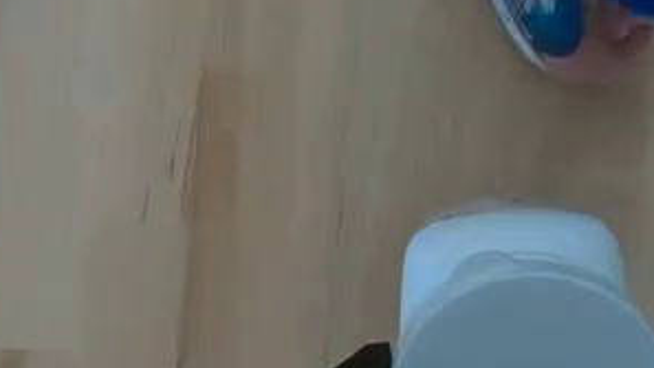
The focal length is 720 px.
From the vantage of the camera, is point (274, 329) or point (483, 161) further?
point (274, 329)

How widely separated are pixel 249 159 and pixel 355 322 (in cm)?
17.2

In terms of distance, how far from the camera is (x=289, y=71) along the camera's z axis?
349 millimetres

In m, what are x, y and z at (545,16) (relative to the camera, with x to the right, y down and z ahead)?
(0.047, -0.036, 0.152)

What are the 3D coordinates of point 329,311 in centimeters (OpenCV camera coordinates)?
(0.2, 6.0, 33.5)

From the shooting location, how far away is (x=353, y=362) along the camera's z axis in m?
0.10

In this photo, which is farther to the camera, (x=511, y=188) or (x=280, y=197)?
(x=280, y=197)

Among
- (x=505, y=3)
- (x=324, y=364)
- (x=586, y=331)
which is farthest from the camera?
(x=324, y=364)

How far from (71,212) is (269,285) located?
9.6cm

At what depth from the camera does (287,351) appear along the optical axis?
0.34 metres

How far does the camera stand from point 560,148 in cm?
18.4

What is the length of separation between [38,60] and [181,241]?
10.5 centimetres

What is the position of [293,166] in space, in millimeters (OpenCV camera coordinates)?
(-14, -8, 344)

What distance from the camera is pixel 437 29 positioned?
0.19 m

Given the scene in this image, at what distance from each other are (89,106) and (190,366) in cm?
12.8

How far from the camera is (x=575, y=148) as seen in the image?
184mm

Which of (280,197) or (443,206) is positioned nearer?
(443,206)

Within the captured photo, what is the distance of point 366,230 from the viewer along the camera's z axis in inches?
7.42

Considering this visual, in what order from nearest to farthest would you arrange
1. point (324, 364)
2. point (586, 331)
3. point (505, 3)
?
point (586, 331), point (505, 3), point (324, 364)

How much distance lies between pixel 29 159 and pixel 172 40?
8.5 centimetres

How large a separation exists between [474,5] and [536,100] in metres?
0.03

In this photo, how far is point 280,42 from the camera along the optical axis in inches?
13.80

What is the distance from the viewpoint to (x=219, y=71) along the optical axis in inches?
13.90
